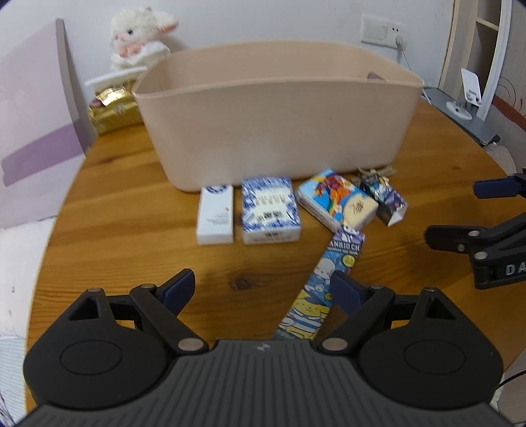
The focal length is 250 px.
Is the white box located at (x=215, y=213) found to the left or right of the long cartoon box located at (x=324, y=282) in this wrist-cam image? Left.
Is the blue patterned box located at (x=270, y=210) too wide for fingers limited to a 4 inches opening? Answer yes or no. No.
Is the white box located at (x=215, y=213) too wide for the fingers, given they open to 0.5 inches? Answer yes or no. Yes.
